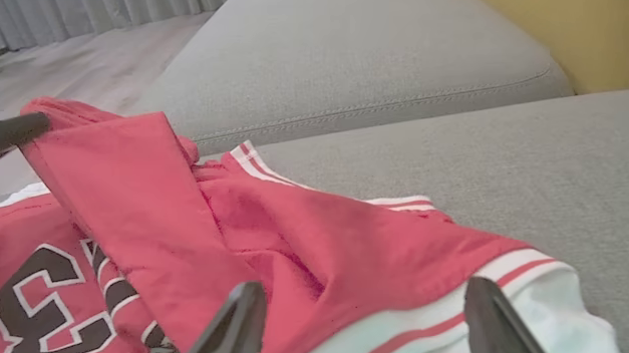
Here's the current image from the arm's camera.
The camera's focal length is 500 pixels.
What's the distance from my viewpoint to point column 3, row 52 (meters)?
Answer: Roughly 3.745 meters from the viewpoint.
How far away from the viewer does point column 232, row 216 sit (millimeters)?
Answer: Approximately 238 millimeters.
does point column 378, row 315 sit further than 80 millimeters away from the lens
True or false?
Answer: True.
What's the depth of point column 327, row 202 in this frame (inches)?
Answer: I'd estimate 8.3 inches.
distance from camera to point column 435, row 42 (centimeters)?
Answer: The camera is 62.1 centimeters from point column 435, row 42.
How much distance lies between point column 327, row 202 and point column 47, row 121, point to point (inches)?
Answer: Estimated: 6.9 inches.
